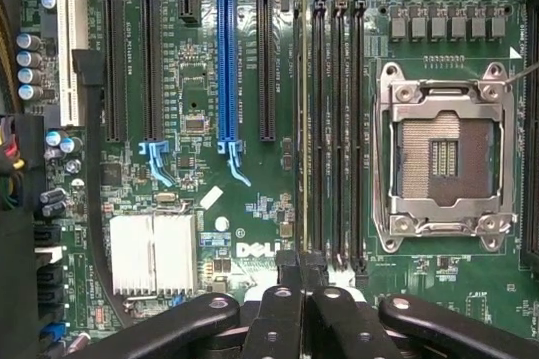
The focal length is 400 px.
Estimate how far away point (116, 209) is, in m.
0.221
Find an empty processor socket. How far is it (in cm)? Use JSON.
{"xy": [446, 157], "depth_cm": 21.3}
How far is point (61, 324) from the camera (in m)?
0.223
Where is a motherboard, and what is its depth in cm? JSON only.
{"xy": [207, 93], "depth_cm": 21.6}
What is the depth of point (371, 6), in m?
0.212
